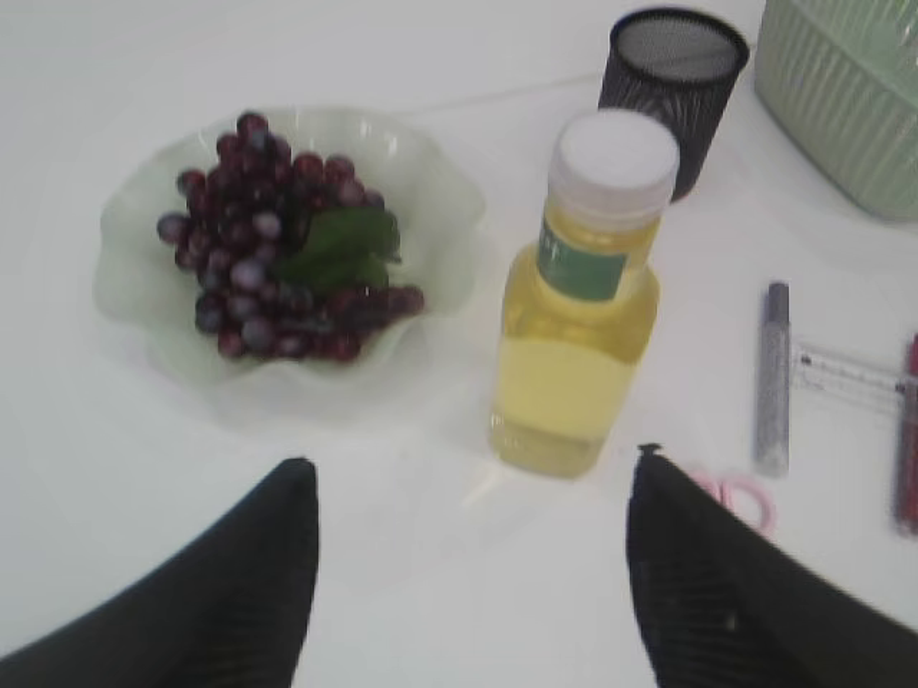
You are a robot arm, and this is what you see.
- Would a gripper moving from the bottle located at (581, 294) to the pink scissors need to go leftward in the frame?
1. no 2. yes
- 1
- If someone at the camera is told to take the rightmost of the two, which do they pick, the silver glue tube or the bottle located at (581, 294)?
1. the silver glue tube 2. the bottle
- 1
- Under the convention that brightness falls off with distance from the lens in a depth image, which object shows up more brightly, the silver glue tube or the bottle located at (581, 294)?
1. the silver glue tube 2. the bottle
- 2
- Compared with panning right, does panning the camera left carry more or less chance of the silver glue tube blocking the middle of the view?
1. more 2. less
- 2
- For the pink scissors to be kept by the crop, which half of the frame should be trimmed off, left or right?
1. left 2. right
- 1
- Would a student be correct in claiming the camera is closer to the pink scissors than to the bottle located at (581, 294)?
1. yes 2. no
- 2
